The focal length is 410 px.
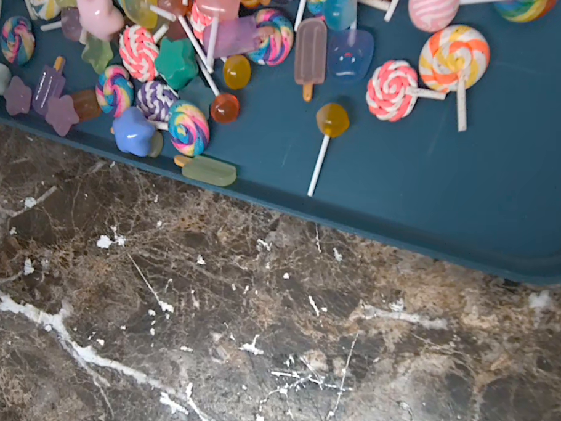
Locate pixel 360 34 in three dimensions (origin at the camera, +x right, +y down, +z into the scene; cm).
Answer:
(3.7, -7.3, 19.8)

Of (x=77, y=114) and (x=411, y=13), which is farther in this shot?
(x=77, y=114)

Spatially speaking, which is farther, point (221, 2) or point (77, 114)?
point (77, 114)

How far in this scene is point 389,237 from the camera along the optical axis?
7.47 inches

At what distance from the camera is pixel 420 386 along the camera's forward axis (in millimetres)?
189

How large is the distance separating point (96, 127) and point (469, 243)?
0.22 metres

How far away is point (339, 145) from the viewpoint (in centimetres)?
20.6

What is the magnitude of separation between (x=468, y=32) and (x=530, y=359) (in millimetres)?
135

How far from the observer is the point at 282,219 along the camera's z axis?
219 millimetres

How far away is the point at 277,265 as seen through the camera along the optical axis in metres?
0.22

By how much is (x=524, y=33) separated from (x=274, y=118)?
0.12 meters

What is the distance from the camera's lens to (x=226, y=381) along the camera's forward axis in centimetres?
22.3

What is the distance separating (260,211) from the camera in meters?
0.22

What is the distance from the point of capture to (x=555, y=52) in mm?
177

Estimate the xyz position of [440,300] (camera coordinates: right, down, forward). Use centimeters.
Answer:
(7.6, 4.0, 18.9)

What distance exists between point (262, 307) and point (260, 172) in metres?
0.07

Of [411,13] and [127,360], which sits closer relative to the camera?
[411,13]

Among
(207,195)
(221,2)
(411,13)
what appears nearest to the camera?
(411,13)

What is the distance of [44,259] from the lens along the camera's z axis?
272 millimetres

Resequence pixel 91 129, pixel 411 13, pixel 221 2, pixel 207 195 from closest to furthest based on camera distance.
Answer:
pixel 411 13
pixel 221 2
pixel 207 195
pixel 91 129

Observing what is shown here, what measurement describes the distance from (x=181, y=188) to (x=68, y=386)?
0.465ft

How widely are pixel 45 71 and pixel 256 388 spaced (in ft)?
0.71

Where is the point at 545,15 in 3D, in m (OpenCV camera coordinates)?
(0.112, -0.075, 0.179)
